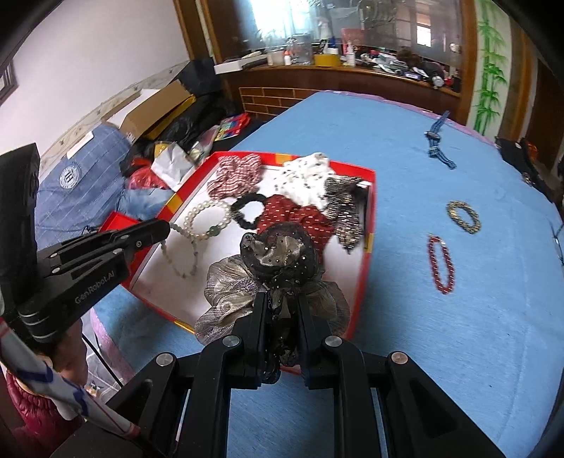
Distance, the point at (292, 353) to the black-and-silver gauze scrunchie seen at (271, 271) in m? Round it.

0.05 metres

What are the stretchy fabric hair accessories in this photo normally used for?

They are used to tie hair back, for example in a ponytail.

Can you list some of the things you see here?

Scrunchies, a red-edged box, bracelets, a cardboard box and a gripper

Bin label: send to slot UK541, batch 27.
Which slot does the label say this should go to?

The label says it should go to slot UK541.

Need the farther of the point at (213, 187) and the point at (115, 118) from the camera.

The point at (115, 118)

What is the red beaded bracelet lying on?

The blue surface

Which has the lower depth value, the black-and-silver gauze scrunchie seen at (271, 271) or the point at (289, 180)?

The black-and-silver gauze scrunchie seen at (271, 271)

